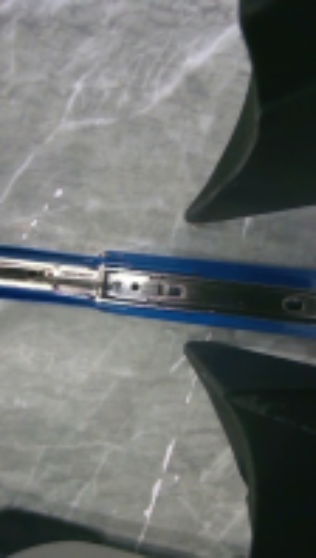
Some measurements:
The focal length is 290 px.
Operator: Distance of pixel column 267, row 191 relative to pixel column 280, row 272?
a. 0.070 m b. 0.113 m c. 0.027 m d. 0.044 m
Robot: a.
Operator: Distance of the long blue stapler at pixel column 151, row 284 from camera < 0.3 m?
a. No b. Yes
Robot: b.
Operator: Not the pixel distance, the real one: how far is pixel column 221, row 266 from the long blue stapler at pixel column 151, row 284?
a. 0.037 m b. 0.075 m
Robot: a.
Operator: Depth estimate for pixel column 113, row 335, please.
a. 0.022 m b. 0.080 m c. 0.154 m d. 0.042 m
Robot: c.
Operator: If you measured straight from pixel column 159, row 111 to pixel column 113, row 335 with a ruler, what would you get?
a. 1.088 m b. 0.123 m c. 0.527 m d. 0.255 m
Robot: b.
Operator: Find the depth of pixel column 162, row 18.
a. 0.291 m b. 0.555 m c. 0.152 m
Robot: c.
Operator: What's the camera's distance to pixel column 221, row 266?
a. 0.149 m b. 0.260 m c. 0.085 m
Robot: a.
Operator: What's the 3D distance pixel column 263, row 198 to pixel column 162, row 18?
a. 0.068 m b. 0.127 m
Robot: b.
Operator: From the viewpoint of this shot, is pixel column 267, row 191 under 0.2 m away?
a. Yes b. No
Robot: a.
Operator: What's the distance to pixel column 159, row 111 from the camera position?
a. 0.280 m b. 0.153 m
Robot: b.
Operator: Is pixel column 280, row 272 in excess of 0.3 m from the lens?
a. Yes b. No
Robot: b.
